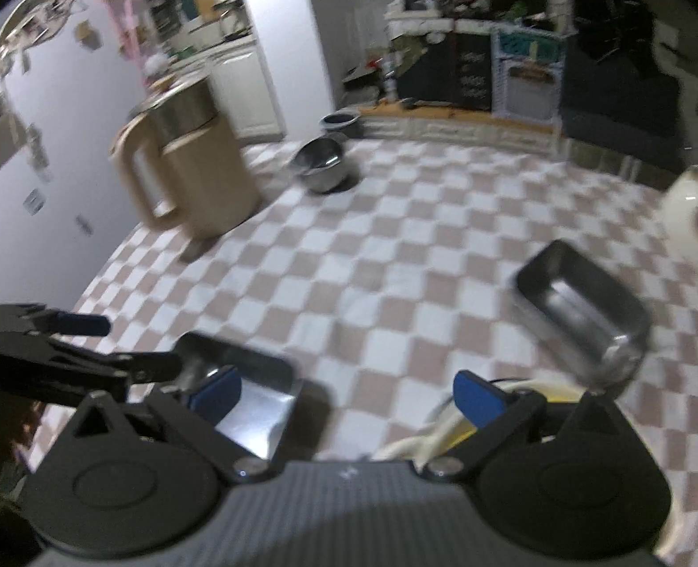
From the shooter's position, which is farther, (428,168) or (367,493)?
(428,168)

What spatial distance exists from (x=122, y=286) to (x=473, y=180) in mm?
529

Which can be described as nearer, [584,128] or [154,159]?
[154,159]

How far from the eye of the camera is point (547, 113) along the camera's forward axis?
4.727ft

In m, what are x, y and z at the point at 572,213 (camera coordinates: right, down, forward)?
(0.293, -0.095, 0.351)

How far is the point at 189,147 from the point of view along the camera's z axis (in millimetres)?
316

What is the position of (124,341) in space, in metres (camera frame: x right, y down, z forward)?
(-0.278, 0.069, 0.332)

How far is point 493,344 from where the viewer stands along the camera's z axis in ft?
0.872

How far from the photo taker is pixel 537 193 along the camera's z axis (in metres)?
0.385

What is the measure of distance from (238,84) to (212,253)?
218.2 centimetres

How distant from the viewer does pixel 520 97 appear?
145.3 centimetres

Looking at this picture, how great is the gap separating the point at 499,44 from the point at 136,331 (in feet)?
6.393

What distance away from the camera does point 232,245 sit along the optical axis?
1.340 ft

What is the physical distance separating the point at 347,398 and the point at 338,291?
0.374ft

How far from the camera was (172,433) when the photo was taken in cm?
6.4

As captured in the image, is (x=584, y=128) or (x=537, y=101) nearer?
(x=584, y=128)

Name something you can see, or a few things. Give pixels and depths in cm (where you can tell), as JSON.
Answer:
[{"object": "larger steel tray", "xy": [578, 305], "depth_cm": 27.1}, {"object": "cream plate", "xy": [441, 434]}, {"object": "round steel bowl", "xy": [324, 170], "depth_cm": 41.8}, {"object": "tall beige jug", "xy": [184, 172], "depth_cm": 33.5}]

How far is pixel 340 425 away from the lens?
242 mm
